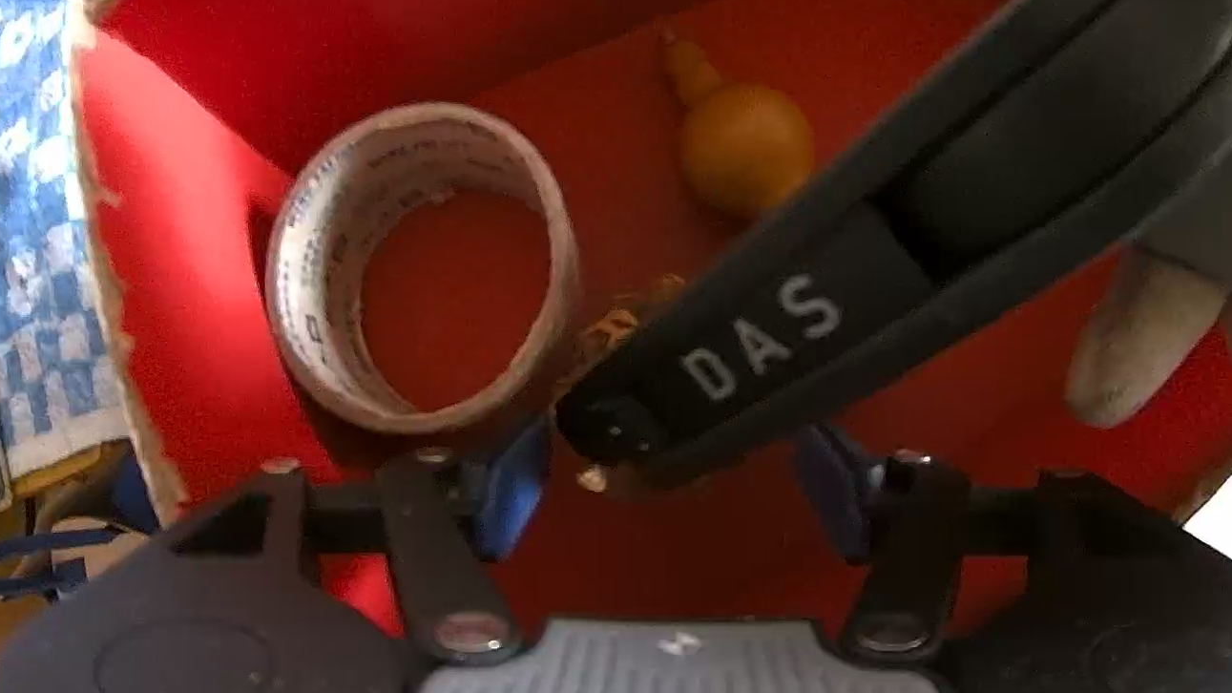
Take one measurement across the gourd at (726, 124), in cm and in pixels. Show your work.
Actual size ≈ 3.6 cm
Edge pixels: (690, 189), (750, 82)
Size in the image = √((750 - 690)² + (189 - 82)²) = 123 px
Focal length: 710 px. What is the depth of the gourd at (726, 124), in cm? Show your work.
Distance = focal length · actual size / size in the image = 710 · 3.6 / 123 = 20.8 cm
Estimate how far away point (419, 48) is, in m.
0.191
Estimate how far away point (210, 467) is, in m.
0.102
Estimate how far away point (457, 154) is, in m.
0.196
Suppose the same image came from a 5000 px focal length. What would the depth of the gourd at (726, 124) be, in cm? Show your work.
Distance = focal length · actual size / size in the image = 5000 · 3.6 / 123 = 146.3 cm
